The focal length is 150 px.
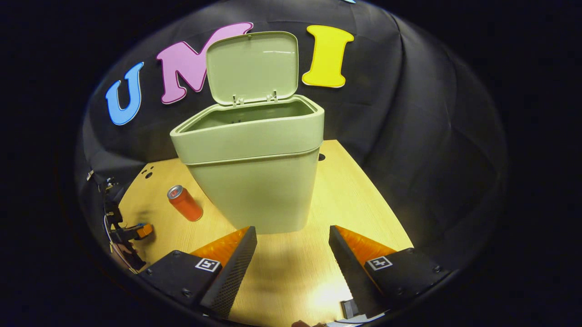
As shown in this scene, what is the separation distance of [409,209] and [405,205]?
3.2 cm

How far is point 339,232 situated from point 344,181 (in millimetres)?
337

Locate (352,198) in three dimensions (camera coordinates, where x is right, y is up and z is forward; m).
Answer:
(0.174, -0.096, 0.376)

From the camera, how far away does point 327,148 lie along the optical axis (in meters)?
0.59

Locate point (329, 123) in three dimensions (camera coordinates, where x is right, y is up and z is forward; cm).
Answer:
(16.0, 20.9, 55.5)

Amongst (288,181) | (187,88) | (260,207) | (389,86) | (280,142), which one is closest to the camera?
(280,142)

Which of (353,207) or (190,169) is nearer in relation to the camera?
(190,169)

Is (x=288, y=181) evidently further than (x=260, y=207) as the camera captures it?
No

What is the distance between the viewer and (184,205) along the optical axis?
28.7 centimetres

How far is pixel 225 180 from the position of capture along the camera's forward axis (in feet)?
0.57

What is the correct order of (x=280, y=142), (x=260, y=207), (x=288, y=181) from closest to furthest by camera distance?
(x=280, y=142) → (x=288, y=181) → (x=260, y=207)

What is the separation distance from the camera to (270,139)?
5.60 inches

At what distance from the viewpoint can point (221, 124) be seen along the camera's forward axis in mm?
289

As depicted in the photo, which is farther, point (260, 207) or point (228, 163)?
point (260, 207)

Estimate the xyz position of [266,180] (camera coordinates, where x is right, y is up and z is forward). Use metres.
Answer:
(-0.031, -0.018, 0.183)

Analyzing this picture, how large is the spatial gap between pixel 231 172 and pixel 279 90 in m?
0.23

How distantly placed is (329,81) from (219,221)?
1.956 ft

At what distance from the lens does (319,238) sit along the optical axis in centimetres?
29.1

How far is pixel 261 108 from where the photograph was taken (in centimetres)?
28.8

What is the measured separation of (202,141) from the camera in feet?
0.43

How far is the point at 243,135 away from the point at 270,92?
20.2 cm

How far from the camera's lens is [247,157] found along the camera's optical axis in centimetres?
15.2

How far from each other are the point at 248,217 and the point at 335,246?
0.18 m
